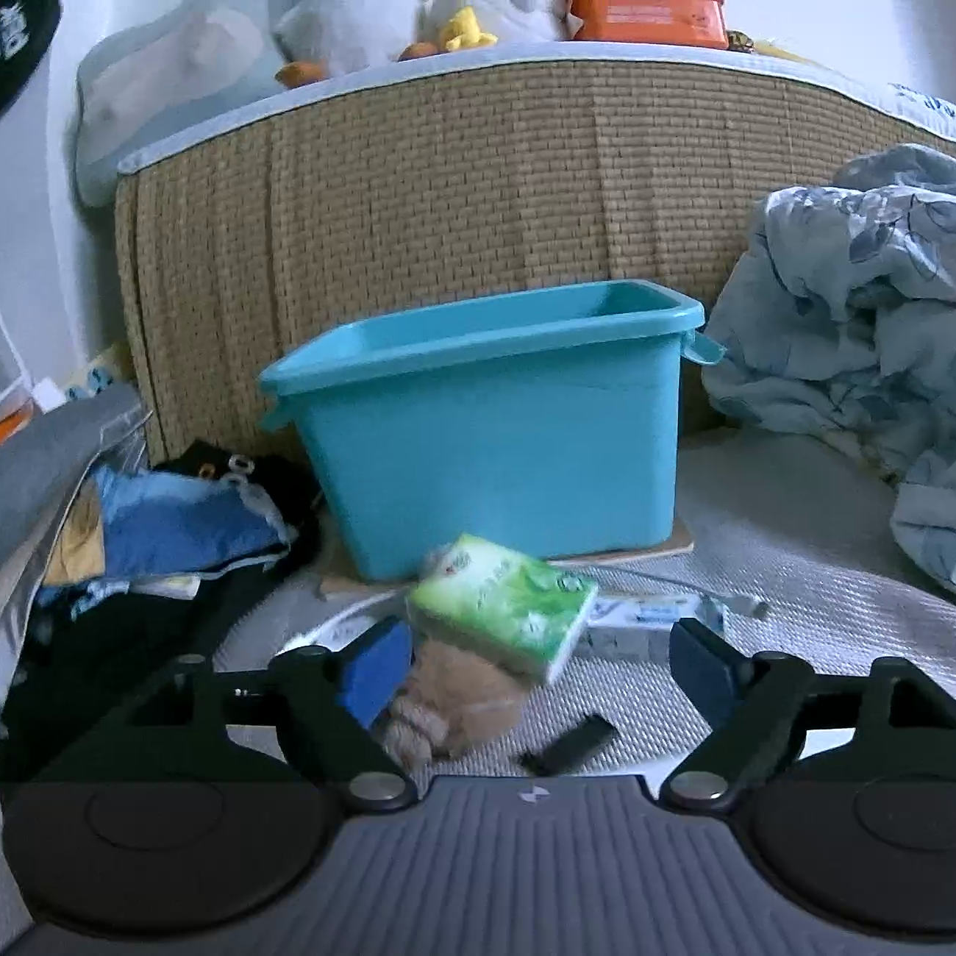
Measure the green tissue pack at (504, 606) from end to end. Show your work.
Actual size: about 7.5 cm
Edges: (428, 574), (578, 637)
Size in pixels = sqrt((578 - 428)^2 + (637 - 574)^2) = 163 px
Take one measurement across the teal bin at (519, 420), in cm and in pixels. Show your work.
Actual size: about 22.1 cm
Edges: (308, 454), (677, 407)
Size in pixels = sqrt((677 - 308)^2 + (454 - 407)^2) = 372 px
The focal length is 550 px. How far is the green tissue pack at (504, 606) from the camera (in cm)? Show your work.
Distance = focal length * actual size / size in pixels = 550 * 7.5 / 163 = 25.3 cm
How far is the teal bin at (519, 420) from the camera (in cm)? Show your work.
Distance = focal length * actual size / size in pixels = 550 * 22.1 / 372 = 32.7 cm
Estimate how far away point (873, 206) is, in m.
0.293
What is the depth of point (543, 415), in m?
0.303
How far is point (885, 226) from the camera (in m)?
0.278
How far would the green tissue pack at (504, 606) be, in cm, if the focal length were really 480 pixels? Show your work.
Distance = focal length * actual size / size in pixels = 480 * 7.5 / 163 = 22.1 cm
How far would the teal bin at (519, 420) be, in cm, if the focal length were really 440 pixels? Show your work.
Distance = focal length * actual size / size in pixels = 440 * 22.1 / 372 = 26.1 cm
